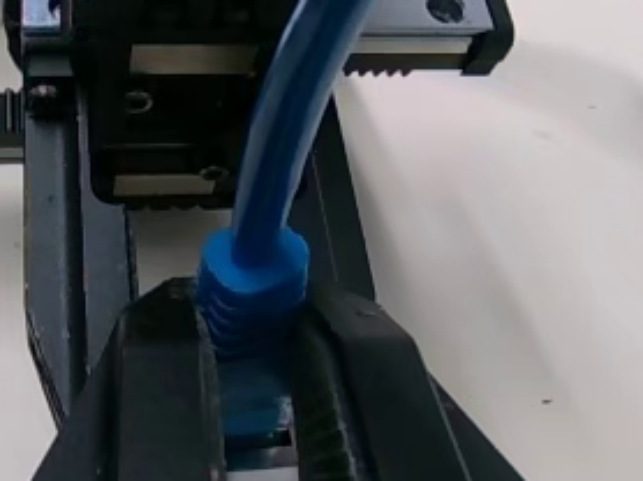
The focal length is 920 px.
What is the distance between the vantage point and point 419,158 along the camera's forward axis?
0.195m

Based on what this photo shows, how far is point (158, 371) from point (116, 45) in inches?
2.57

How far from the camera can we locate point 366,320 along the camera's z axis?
0.083 meters

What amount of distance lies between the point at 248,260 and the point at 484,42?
0.274ft

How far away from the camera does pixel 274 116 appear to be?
68 millimetres

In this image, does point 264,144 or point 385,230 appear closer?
point 264,144

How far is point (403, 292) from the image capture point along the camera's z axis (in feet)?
0.567

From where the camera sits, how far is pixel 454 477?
0.070 m

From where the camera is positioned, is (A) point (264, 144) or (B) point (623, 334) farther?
(B) point (623, 334)

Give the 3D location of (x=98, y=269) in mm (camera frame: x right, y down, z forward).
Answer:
(-29, 4, 114)

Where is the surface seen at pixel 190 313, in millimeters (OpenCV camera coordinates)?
(-12, 7, 81)

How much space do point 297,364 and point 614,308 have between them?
0.107 metres

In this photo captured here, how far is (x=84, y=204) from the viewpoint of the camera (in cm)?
11.9

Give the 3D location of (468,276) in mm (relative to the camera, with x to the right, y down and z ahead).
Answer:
(26, 7, 178)

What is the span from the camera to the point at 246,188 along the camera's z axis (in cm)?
7.7

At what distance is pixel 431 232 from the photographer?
0.183 metres

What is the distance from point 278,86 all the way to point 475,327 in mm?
112

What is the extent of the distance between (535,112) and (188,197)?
8.7 centimetres

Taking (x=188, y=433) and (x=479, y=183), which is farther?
(x=479, y=183)

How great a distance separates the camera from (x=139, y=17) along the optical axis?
0.123 m
